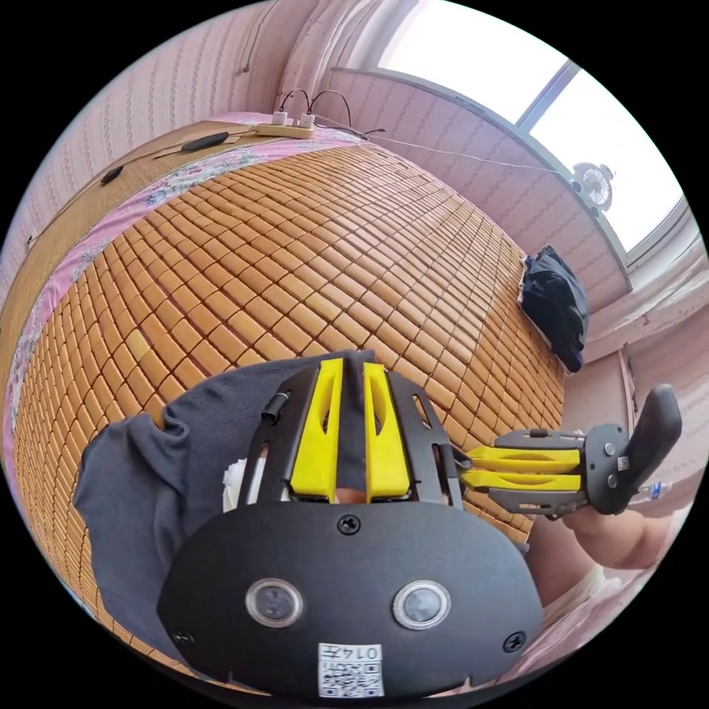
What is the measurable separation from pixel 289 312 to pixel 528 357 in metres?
0.422

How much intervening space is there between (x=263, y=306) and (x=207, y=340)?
69 millimetres

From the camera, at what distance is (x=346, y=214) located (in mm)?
302

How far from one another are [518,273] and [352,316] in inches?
21.00

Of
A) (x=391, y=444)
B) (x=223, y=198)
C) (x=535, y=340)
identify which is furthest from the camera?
(x=535, y=340)

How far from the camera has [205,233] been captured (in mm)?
215

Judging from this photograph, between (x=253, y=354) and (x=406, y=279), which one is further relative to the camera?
(x=406, y=279)

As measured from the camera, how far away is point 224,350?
181 millimetres

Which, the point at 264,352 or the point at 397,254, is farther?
the point at 397,254

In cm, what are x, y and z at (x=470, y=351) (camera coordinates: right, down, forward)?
(16.4, -1.4, 27.4)

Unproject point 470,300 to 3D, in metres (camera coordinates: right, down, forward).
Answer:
(0.192, -0.104, 0.315)

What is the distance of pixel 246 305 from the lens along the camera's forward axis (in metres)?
0.202

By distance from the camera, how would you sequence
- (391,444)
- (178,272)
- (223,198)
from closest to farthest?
(391,444), (178,272), (223,198)

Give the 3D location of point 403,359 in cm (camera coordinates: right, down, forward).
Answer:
(5.3, -0.3, 23.6)

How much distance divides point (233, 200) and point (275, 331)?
27.5cm

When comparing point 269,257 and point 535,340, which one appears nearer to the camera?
point 269,257

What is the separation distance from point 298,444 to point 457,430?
214 millimetres

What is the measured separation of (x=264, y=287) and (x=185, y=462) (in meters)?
0.197

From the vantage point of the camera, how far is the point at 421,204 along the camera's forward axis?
39.8cm

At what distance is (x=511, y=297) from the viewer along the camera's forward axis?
1.232ft

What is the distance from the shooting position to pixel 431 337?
0.851ft

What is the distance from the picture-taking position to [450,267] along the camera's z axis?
33.1 cm

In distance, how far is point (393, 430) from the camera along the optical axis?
0.262ft
